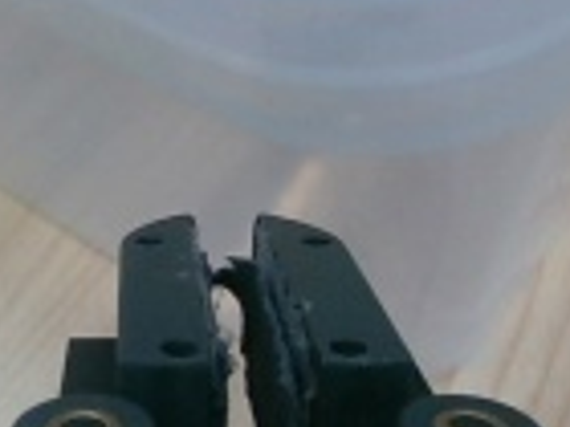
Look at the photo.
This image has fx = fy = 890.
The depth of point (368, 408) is 8.3 centimetres.
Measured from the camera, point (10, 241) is 21.1 centimetres away.
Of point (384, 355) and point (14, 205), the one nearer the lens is point (384, 355).
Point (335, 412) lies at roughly 8.3 centimetres from the camera.
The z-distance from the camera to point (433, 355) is 18.7 centimetres.
